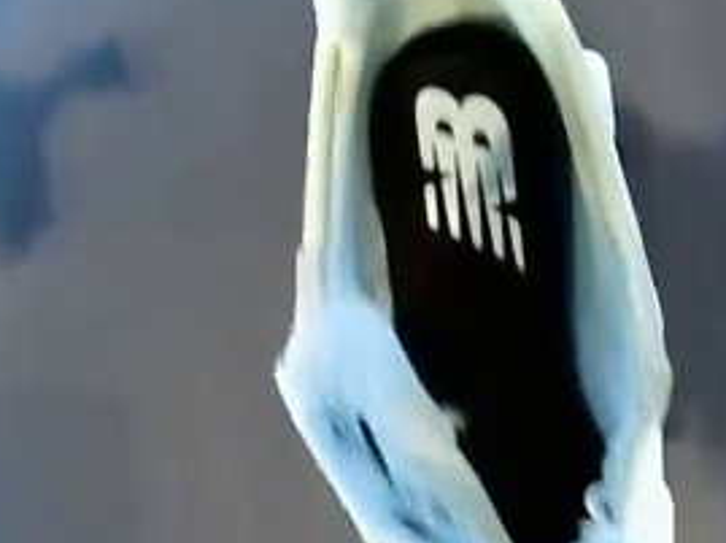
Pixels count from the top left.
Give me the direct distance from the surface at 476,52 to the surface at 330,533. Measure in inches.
7.8 inches
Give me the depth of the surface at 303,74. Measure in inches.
9.5 inches
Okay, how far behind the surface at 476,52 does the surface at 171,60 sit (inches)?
4.0 inches
